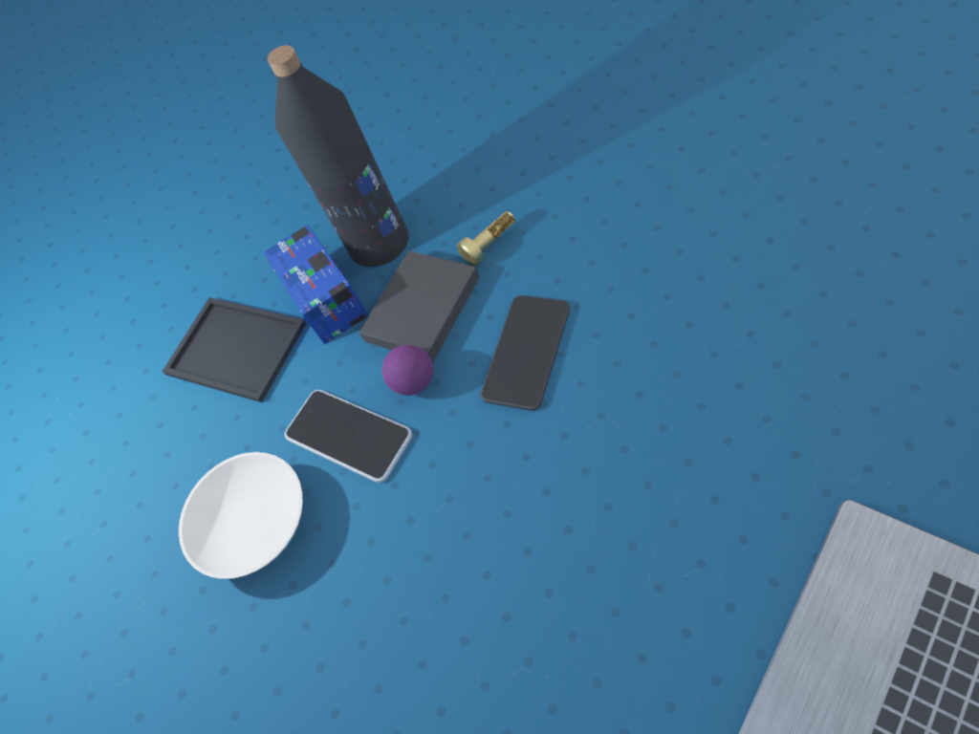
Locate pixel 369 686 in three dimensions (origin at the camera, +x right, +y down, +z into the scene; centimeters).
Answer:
(-12.0, 32.0, 78.9)

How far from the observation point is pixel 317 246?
1.022 metres

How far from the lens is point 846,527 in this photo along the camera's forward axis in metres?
0.756

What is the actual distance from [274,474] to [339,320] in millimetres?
213

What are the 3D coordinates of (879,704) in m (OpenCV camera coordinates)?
(0.333, 0.289, 0.675)

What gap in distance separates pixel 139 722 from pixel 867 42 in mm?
1235

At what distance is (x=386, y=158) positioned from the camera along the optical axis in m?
1.183

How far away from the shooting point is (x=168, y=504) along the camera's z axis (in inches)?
37.50

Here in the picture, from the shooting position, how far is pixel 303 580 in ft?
2.832

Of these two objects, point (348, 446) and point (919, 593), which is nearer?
point (919, 593)

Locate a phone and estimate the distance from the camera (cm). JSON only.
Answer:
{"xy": [526, 353], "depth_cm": 94.1}

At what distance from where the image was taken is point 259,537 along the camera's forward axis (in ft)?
2.945

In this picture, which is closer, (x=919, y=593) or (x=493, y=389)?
(x=919, y=593)

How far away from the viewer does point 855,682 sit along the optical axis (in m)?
0.688

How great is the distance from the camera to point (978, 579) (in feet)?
2.322

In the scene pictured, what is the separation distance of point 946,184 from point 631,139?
0.393 metres

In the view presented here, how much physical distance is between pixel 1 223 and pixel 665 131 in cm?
107.8

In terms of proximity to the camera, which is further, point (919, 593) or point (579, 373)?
point (579, 373)

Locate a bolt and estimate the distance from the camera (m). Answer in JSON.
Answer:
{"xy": [484, 239], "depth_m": 1.022}
